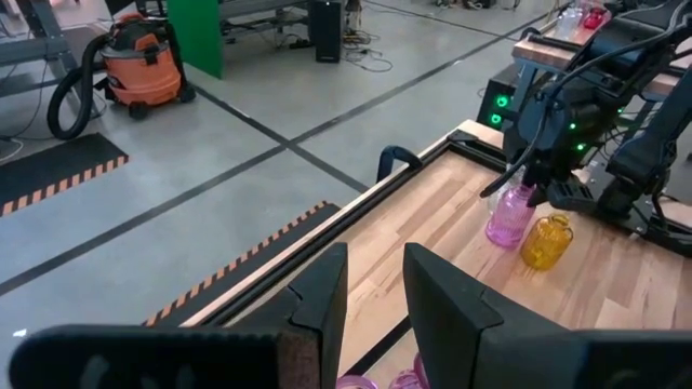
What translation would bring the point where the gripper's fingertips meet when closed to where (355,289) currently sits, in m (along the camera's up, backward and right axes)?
(-0.128, -0.451, 0.001)

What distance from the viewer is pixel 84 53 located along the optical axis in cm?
234.0

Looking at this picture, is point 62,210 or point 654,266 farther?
point 62,210

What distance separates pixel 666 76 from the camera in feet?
4.563

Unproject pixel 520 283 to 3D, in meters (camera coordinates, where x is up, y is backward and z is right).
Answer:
(-0.145, -0.583, 0.289)

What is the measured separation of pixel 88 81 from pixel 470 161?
2.606 m

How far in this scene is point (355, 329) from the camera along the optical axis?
0.509m

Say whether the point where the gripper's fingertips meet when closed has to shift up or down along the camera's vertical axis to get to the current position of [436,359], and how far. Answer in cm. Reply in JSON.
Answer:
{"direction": "down", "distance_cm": 1.7}

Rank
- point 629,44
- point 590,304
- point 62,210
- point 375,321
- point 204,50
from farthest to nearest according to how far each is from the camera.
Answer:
point 204,50 → point 62,210 → point 590,304 → point 375,321 → point 629,44

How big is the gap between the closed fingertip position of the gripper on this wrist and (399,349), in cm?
43.1

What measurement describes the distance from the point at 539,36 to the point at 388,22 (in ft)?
11.867

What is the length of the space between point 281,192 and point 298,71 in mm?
1829

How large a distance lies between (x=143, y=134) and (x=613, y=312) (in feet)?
8.949

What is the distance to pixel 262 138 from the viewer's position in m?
2.481

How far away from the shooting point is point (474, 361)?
0.061 metres

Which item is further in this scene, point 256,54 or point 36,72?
point 256,54

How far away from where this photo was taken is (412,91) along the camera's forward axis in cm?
321.5

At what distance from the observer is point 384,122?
2758mm

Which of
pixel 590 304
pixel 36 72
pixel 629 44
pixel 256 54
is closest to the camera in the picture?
pixel 629 44

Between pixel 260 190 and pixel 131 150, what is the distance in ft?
3.214

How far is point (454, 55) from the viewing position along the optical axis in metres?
4.017

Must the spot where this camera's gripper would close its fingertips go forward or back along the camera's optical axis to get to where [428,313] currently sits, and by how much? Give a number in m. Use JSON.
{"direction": "back", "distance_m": 0.028}

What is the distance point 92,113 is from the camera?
100.18 inches

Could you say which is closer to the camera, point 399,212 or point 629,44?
point 629,44

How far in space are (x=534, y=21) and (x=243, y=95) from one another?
471.9 cm

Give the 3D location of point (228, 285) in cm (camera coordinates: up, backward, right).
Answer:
(-39.3, -154.9, -53.0)

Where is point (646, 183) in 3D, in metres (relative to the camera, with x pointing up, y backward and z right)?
(0.025, -0.620, 0.534)
